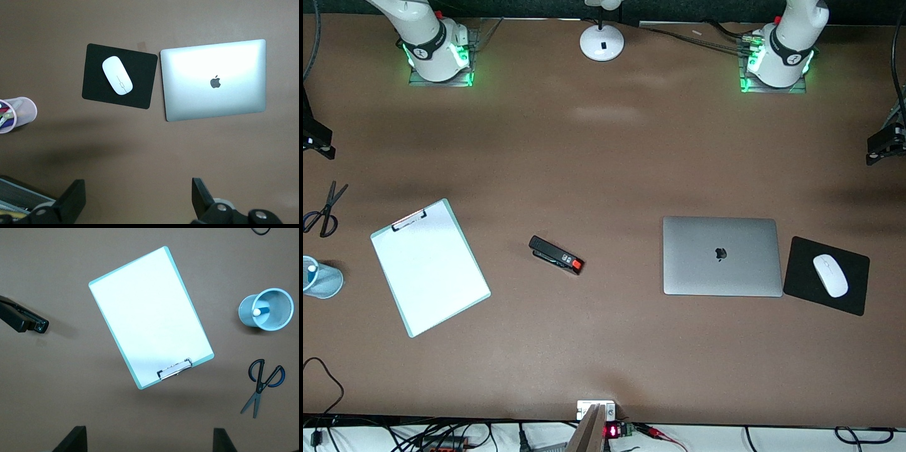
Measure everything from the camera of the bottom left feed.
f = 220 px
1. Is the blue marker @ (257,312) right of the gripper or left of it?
right
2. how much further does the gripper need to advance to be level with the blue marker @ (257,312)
0.288 m
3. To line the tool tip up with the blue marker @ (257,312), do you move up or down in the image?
up
